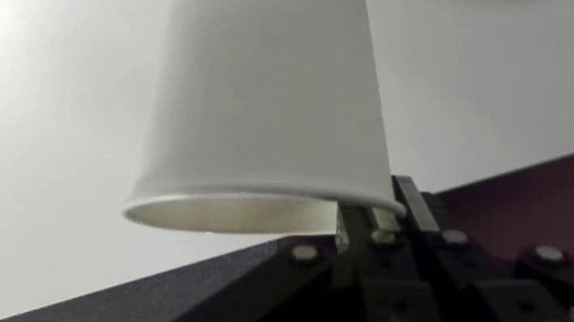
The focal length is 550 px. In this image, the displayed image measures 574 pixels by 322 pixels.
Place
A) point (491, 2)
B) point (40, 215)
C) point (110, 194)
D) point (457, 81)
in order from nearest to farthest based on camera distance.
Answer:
point (491, 2)
point (457, 81)
point (110, 194)
point (40, 215)

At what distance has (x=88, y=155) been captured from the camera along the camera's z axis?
0.301 metres

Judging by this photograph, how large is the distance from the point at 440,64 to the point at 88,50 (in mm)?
149

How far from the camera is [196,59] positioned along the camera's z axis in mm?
140

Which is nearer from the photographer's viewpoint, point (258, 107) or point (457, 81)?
point (258, 107)

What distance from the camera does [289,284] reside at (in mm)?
110

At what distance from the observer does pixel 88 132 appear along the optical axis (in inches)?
11.21

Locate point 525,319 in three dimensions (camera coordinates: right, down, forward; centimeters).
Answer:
(4.0, 2.6, 9.4)

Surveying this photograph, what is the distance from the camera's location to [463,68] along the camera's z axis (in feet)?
0.735

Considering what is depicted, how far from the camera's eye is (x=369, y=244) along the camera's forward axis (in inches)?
4.79

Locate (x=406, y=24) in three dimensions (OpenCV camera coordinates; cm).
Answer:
(4.5, -5.2, 21.0)

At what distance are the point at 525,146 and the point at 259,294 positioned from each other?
0.633 ft

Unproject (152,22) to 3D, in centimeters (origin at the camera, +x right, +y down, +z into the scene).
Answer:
(-5.5, -5.6, 22.2)

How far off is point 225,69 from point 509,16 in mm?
122

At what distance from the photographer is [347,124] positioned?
13.5cm

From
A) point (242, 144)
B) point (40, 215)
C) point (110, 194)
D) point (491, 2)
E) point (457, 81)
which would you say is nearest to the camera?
point (242, 144)

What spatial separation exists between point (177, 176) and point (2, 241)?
1.078 ft

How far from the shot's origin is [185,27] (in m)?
0.147

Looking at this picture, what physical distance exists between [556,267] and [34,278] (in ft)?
1.383

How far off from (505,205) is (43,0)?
0.347 m

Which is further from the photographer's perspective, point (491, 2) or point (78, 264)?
point (78, 264)

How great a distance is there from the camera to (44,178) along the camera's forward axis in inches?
12.73

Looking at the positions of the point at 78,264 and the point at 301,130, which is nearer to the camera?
the point at 301,130
